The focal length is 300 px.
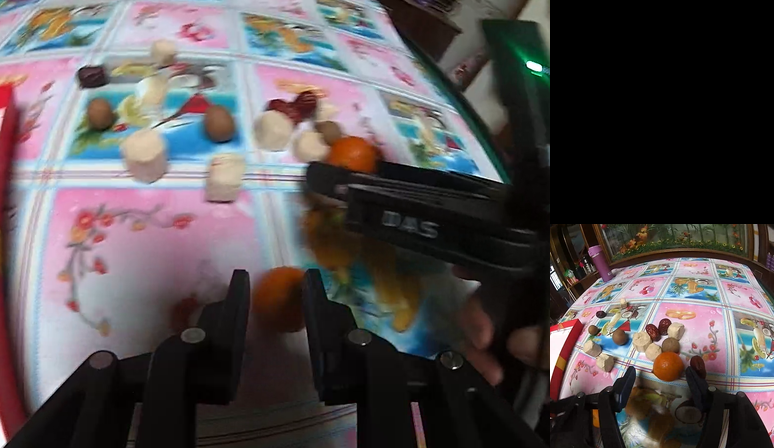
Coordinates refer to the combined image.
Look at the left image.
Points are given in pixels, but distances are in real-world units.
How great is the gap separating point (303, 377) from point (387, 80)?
35.6cm

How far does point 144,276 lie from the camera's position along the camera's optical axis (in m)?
0.142

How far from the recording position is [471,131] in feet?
1.171

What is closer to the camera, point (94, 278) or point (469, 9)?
point (94, 278)

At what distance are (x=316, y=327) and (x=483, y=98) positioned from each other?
149.8 centimetres

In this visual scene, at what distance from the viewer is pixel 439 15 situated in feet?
3.660

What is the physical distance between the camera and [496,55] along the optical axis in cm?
7.7

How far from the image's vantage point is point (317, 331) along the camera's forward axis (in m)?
0.087

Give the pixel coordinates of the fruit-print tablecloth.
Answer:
(139, 253)

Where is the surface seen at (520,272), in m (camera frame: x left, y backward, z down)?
(-0.084, -0.079, 0.018)

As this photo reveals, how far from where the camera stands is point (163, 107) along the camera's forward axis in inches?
8.01

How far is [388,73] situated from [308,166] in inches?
10.94

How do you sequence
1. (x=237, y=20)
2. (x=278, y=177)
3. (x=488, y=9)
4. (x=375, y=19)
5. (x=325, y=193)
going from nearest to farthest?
(x=325, y=193), (x=278, y=177), (x=237, y=20), (x=375, y=19), (x=488, y=9)

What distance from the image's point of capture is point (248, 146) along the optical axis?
0.208 meters

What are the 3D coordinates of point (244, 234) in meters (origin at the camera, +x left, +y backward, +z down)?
(0.017, -0.172, 0.006)

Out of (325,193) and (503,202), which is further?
(325,193)

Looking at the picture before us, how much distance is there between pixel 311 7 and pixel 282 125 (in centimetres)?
35.9

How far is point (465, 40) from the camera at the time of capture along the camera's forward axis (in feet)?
3.930
